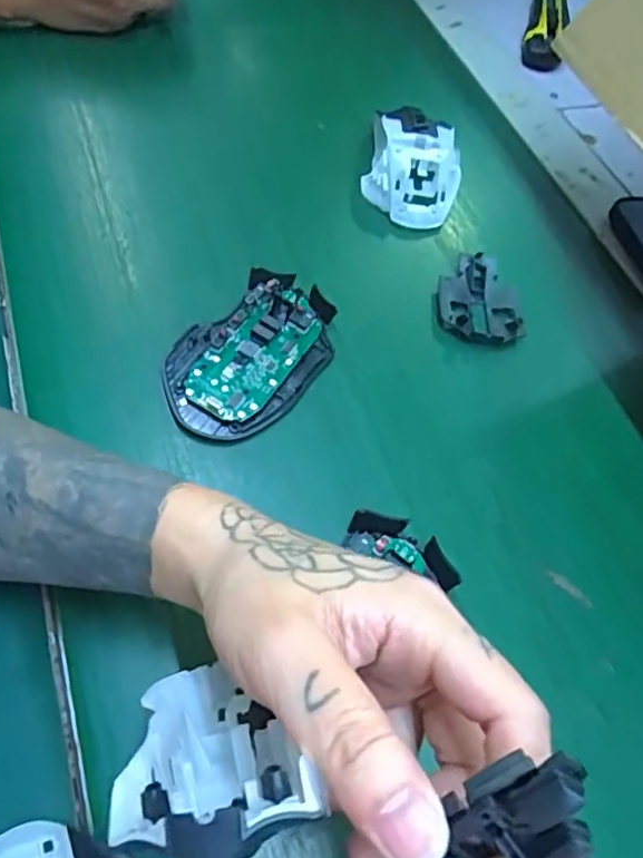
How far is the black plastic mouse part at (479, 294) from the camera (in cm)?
40.8
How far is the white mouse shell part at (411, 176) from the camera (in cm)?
45.4
